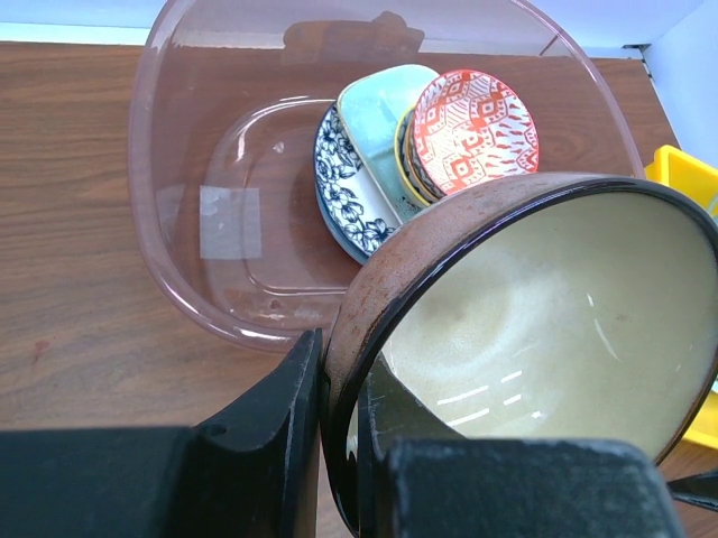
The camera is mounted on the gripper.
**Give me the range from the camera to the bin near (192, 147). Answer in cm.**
42.9cm, roughly.

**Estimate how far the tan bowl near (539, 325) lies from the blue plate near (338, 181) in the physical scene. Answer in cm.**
Close to 28.3cm.

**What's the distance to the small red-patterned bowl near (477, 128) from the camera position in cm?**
It's roughly 39.7cm from the lens.

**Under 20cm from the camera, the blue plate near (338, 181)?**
no

